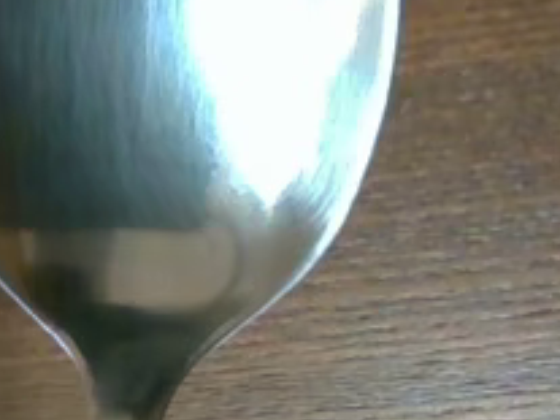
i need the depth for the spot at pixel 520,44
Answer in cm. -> 12.8
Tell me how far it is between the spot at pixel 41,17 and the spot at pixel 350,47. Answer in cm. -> 2.7
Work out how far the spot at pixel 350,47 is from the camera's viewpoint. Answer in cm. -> 8.1
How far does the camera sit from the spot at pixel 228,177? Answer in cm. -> 8.1
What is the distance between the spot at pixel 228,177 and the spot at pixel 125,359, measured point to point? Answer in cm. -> 2.1
